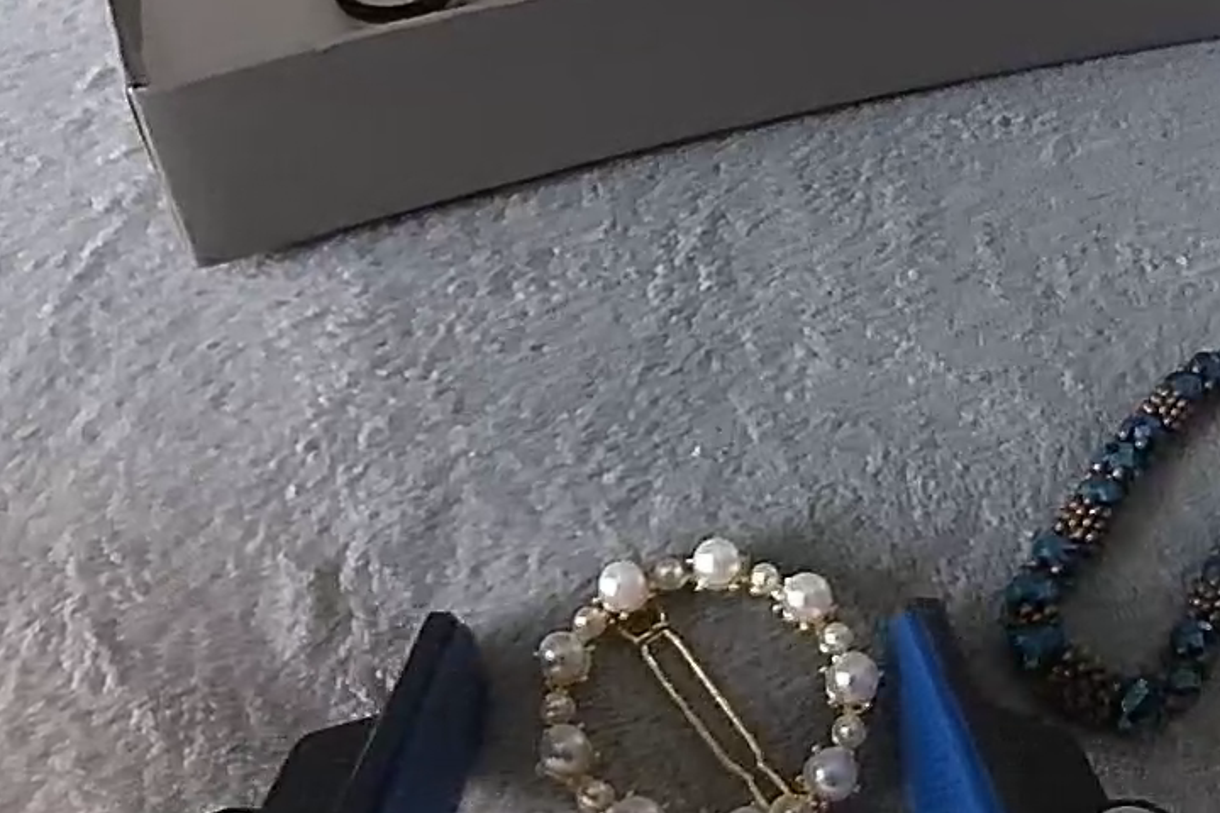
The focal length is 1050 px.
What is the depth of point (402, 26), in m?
0.14
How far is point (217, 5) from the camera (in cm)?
20.4
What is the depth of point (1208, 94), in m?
0.20
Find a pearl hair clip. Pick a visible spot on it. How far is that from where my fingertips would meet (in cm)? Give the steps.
Where the fingertips would meet: at (687, 652), depth: about 13.1 cm
Pearl hair clip: at (626, 610), depth: about 12.3 cm
Ahead = object depth - fingertip depth = 12.3 - 13.1 = -0.8 cm
Right of the fingertips: about -0.7 cm
Down from the fingertips: about -0.7 cm
Total distance = sqrt(ahead^2 + right^2 + down^2) = sqrt((-0.8)^2 + (-0.7)^2 + (-0.7)^2) = 1.3 cm
